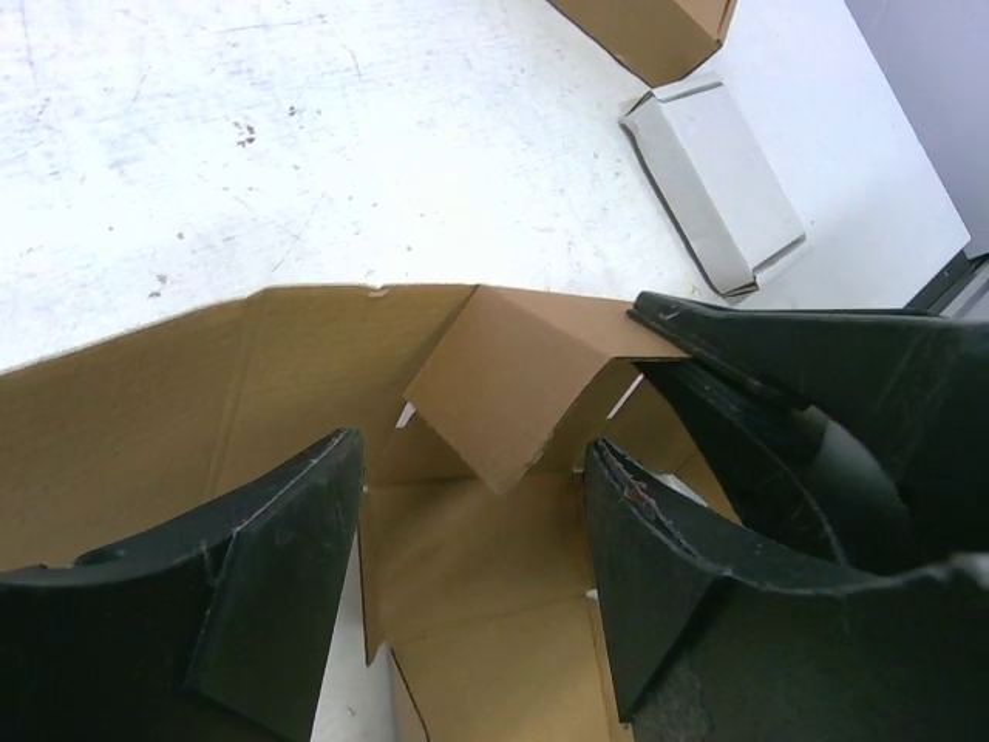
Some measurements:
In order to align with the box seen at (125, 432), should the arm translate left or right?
Left
